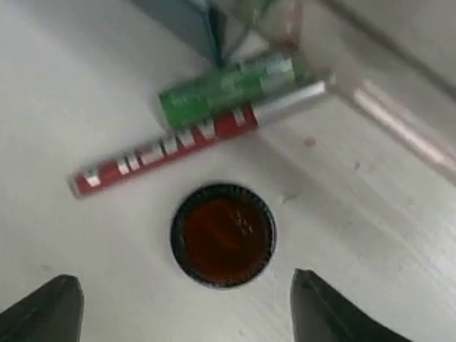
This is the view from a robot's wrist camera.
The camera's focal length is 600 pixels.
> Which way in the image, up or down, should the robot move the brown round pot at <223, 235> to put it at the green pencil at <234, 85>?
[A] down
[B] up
B
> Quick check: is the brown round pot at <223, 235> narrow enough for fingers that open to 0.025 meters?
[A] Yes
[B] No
B
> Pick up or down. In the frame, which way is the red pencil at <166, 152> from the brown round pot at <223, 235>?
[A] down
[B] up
B
